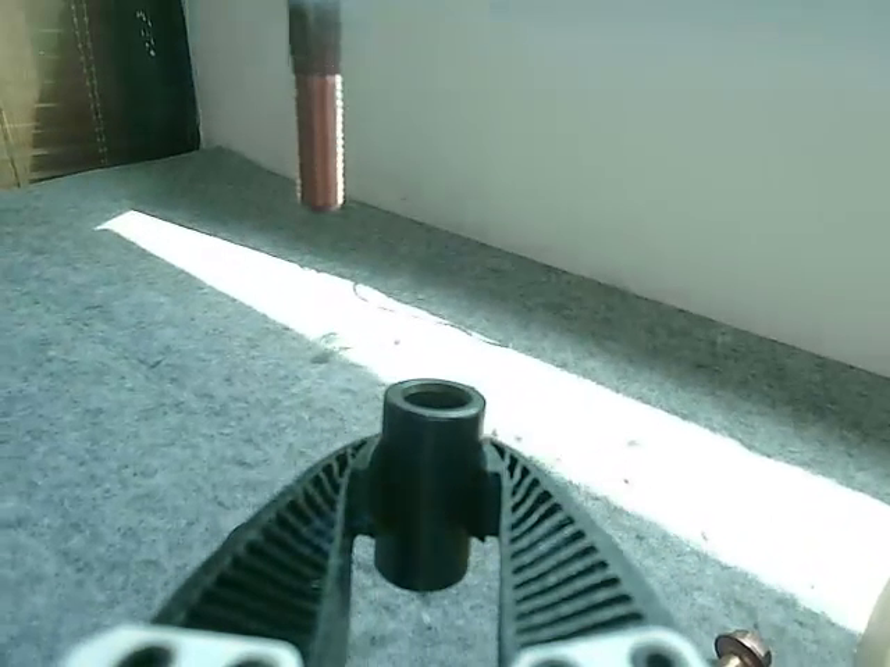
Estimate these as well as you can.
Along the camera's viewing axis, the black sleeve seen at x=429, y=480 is 4.3 in out.
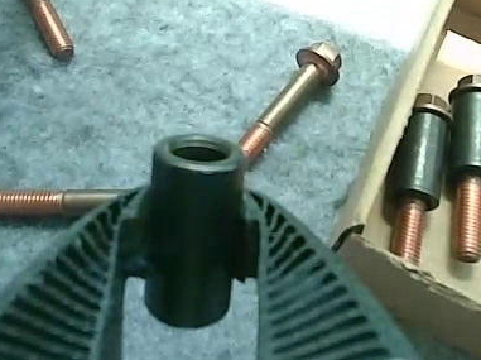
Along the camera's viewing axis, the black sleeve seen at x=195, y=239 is 4.5 in out.
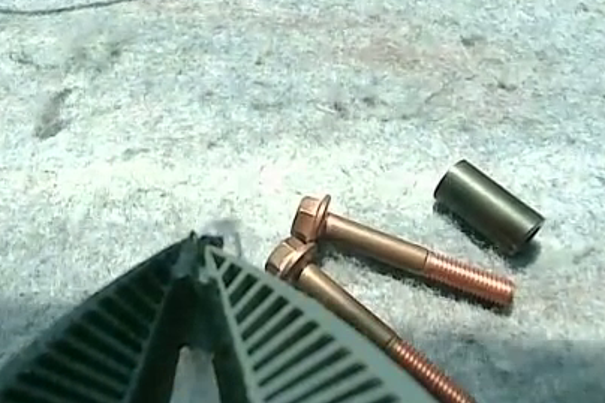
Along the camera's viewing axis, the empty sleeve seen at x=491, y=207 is 9.1 in out.
